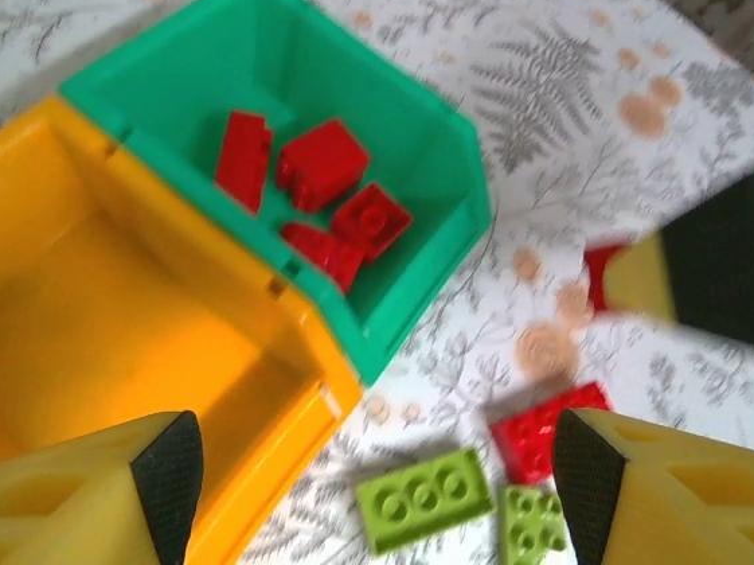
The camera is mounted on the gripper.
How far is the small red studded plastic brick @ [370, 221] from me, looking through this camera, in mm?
approximately 285 mm
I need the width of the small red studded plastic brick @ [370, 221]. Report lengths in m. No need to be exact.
approximately 0.03 m
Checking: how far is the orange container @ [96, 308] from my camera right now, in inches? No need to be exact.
approximately 10 in
